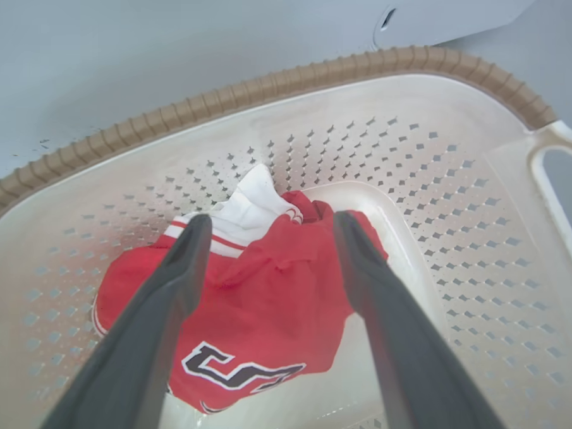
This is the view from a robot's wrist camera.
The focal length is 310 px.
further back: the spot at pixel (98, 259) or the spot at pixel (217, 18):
the spot at pixel (98, 259)
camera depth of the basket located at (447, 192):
9.0 inches
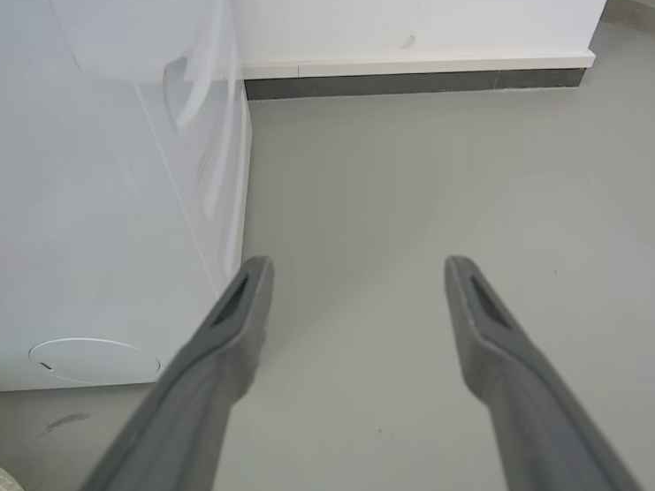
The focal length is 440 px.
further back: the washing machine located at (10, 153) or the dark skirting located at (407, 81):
the dark skirting
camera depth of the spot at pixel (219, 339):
3.4 inches
